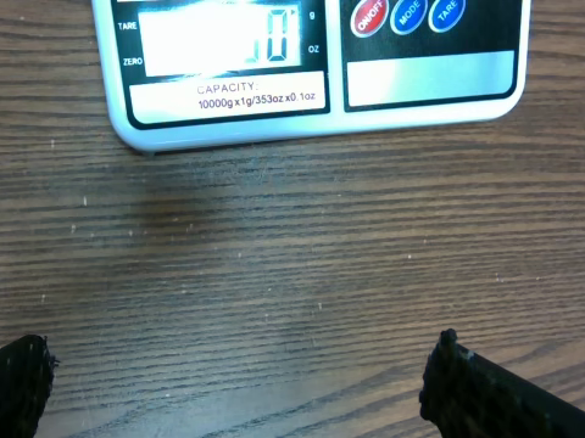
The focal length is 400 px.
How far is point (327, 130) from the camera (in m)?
0.140
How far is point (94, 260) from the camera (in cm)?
14.5
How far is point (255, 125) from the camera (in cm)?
13.6
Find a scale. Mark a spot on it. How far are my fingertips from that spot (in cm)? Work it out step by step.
Where the fingertips would meet: at (241, 360), depth ≈ 9.5 cm
Scale: at (256, 71), depth ≈ 13.1 cm
Forward = object depth - fingertip depth = 13.1 - 9.5 = 3.6 cm
Right of the fingertips ≈ 0.5 cm
Down from the fingertips ≈ -8.3 cm
Total distance = √(forward² + right² + down²) = √(3.6² + 0.5² + (-8.3)²) = 9.1 cm
